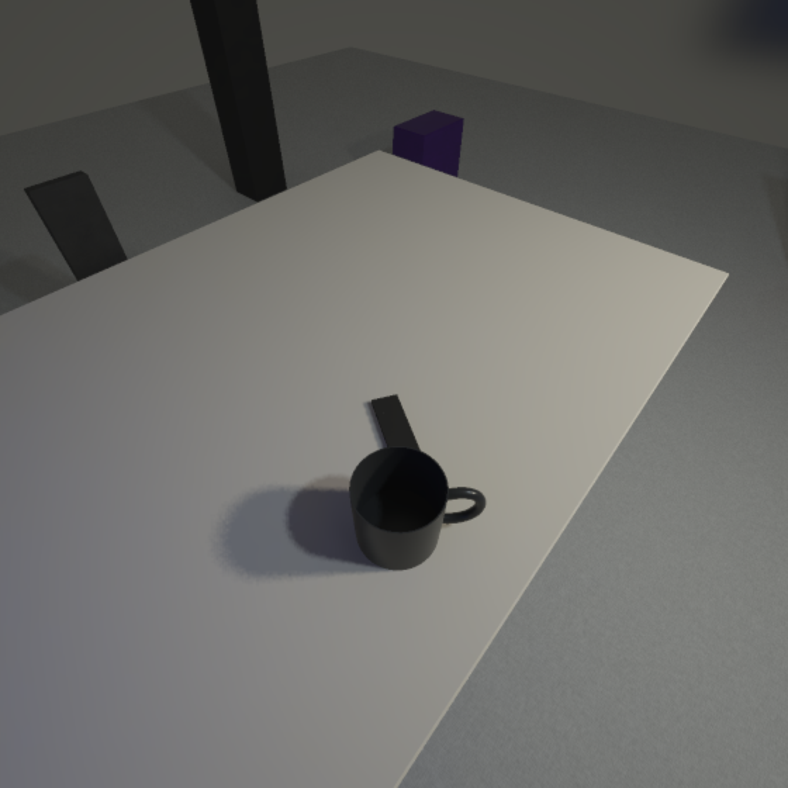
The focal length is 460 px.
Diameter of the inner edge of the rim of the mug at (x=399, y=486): 8.0 centimetres
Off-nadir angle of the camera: 42 deg
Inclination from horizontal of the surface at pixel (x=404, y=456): 89 deg
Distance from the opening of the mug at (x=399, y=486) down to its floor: 7.0 centimetres
